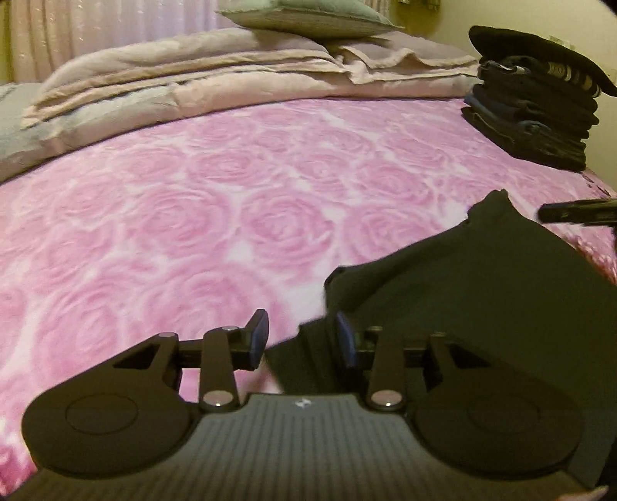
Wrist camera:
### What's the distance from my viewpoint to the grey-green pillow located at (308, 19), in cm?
approximately 49.9 cm

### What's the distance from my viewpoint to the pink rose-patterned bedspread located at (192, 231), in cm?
approximately 26.3 cm

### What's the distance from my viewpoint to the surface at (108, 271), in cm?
approximately 21.7 cm

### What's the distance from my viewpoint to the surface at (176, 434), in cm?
approximately 4.7 cm

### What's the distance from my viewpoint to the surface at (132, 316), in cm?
approximately 18.8 cm

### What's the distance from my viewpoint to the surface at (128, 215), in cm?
approximately 27.7 cm

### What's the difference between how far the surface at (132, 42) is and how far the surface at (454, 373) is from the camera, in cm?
approximately 87.9 cm

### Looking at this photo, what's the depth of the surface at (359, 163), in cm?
approximately 38.4 cm

